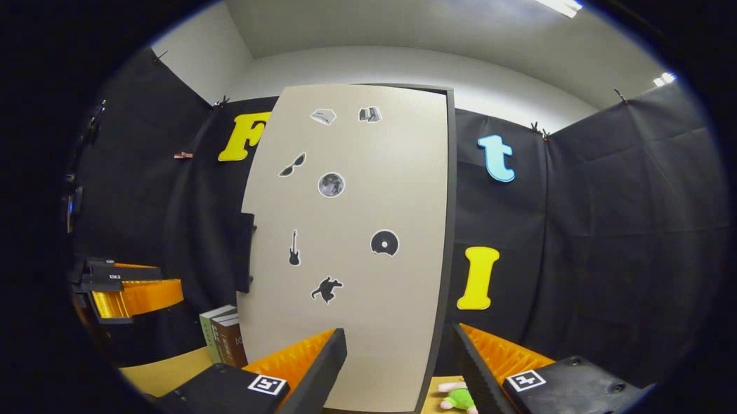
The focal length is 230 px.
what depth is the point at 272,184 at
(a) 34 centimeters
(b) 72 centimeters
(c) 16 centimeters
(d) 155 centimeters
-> (a)
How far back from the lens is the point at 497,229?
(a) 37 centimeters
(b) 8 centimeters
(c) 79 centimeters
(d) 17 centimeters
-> (c)
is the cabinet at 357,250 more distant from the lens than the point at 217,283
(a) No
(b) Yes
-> (a)
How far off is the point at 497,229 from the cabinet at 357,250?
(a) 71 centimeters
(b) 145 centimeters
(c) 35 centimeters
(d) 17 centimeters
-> (a)
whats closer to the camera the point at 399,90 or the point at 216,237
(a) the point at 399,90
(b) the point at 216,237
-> (a)
